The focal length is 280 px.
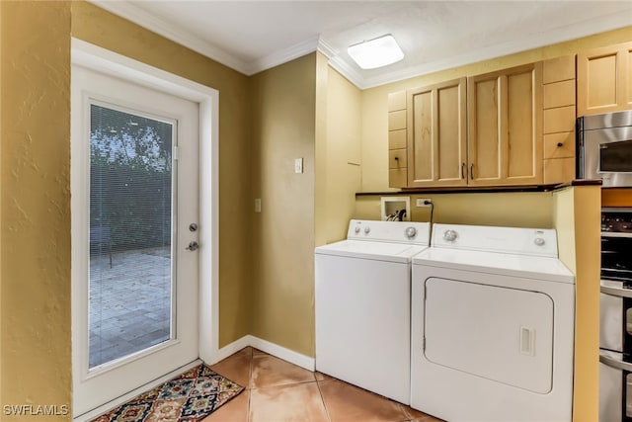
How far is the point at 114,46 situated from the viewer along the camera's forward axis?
1.60 m

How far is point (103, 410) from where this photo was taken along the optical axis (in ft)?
5.41

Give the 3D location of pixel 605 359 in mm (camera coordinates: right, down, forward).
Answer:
(1449, 741, 1396)

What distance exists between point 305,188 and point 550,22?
1945mm

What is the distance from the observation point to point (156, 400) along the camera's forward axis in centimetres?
175

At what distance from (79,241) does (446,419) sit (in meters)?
2.33

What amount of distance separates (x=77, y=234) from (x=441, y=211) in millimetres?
2512

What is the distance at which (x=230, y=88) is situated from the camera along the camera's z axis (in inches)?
90.0

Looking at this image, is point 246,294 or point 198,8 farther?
point 246,294

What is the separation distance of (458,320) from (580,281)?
579 millimetres

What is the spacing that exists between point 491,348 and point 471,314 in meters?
0.18

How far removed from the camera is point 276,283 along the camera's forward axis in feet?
7.59

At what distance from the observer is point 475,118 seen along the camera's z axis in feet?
6.35

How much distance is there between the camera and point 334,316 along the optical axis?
2.00 m

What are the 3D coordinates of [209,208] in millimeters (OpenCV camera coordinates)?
(-814, -23, 2141)

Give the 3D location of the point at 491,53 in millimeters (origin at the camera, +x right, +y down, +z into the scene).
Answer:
(1330, -1191, 2117)

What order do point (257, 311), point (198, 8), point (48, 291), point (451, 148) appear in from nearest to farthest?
1. point (48, 291)
2. point (198, 8)
3. point (451, 148)
4. point (257, 311)

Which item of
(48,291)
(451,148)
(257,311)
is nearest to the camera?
(48,291)

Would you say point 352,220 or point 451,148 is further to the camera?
point 352,220

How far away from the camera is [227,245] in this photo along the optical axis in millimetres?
2271

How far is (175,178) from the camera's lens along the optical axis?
2.06 metres

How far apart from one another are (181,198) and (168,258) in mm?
452
